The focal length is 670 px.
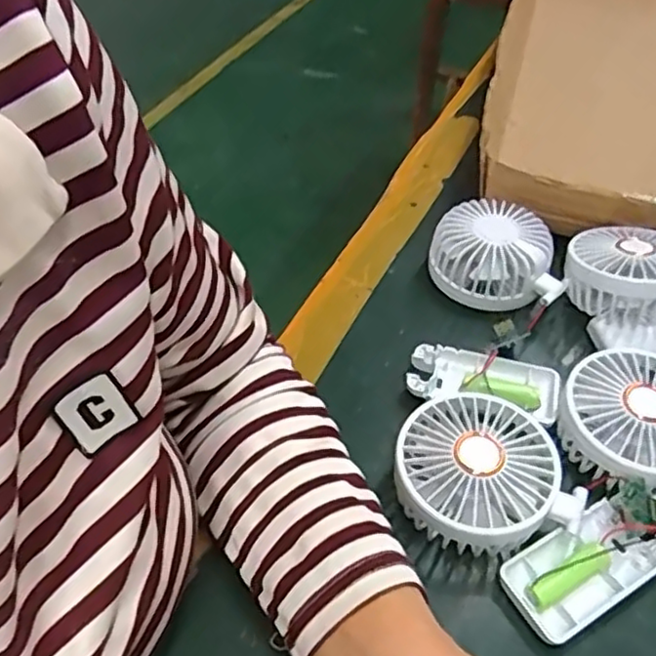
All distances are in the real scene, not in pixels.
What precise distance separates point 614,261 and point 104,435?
365 mm

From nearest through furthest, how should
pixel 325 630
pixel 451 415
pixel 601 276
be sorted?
pixel 325 630 < pixel 451 415 < pixel 601 276

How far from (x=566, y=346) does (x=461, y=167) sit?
0.20m

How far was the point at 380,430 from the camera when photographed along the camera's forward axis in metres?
0.43

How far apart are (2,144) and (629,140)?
0.83 m

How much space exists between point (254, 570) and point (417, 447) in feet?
0.36

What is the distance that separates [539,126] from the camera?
901 mm

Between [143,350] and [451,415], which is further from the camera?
[451,415]

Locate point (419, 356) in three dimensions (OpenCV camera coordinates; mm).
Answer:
(61, 19, 450)

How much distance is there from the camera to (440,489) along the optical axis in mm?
372

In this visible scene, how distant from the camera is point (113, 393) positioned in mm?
233

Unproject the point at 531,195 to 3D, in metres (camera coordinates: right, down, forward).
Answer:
(0.157, -0.102, 0.518)

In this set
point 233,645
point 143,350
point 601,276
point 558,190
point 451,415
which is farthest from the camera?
point 558,190

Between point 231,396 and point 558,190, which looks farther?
point 558,190

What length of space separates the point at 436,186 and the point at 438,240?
0.12 m

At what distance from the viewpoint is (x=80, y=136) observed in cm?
20.6

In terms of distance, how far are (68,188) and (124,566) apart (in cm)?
13.3

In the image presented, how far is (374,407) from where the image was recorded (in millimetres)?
446

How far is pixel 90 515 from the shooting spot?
0.772 ft

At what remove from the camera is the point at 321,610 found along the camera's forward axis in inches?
10.82

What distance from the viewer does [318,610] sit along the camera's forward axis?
0.28m

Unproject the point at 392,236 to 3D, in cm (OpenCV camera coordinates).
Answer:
(5.4, -7.5, 55.4)

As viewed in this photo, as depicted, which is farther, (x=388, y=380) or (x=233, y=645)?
(x=388, y=380)
